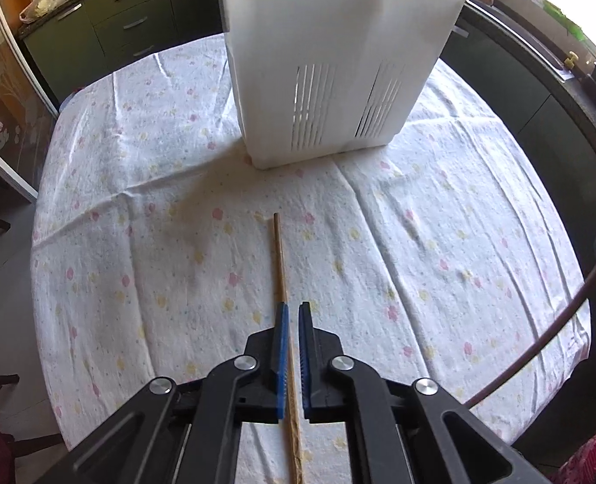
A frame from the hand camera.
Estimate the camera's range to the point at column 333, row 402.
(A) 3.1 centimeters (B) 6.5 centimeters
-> (B)
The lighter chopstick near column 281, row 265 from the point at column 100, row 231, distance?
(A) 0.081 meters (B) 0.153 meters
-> (B)
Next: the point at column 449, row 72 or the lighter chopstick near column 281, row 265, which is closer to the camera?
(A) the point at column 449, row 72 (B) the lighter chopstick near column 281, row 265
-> (B)
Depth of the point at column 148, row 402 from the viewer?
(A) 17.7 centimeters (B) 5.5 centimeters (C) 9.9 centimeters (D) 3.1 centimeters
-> (B)
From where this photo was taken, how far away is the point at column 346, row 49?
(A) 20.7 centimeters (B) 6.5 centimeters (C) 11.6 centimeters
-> (C)
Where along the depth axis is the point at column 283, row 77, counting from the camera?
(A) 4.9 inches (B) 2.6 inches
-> (A)
